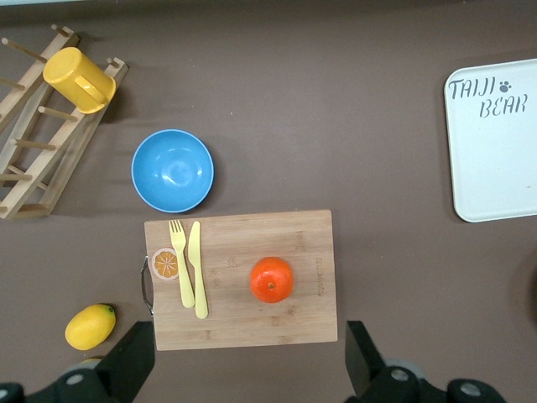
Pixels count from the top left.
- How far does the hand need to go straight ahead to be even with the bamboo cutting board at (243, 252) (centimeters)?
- Around 40.4 cm forward.
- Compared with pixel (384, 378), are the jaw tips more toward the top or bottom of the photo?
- The jaw tips are nearer the top of the photo than pixel (384, 378).
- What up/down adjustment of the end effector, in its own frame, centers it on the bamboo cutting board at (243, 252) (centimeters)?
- Move the gripper 5.6 cm down.
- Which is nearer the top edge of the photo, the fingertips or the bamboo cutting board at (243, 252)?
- The bamboo cutting board at (243, 252) is nearer the top of the photo than the fingertips.
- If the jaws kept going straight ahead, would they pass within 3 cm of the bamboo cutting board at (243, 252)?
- no
